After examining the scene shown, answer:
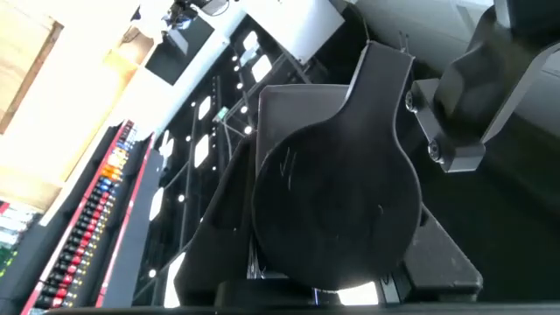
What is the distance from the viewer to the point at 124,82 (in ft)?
3.804

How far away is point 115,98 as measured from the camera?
1.044 metres

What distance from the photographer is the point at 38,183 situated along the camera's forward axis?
72.2 cm

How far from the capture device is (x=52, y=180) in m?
0.714

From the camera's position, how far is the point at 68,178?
735 millimetres

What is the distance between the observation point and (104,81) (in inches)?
45.25
